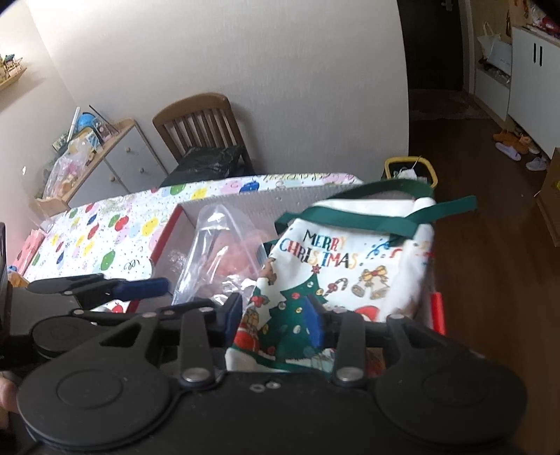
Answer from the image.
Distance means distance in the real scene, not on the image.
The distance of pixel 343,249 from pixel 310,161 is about 111.2 centimetres.
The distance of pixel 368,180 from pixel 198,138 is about 87.9 centimetres.
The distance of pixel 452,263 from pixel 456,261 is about 2.5 centimetres.
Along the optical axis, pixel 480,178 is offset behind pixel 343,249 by 103.4 centimetres.
